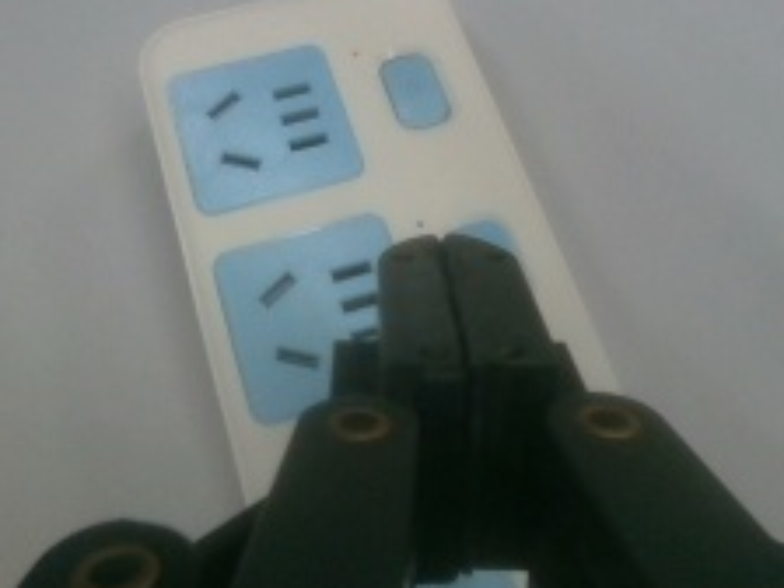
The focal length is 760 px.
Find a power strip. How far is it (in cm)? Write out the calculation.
Location: (334, 148)
Edges: (187, 269), (518, 167)
Size in the image = √((518 - 187)² + (269 - 167)²) = 346 px
Physical size ≈ 7.0 cm
Depth = focal length · physical size / size in the image = 760 · 7.0 / 346 = 15.4 cm
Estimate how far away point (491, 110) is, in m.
0.163
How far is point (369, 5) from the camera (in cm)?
17.3
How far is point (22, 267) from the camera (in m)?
0.174
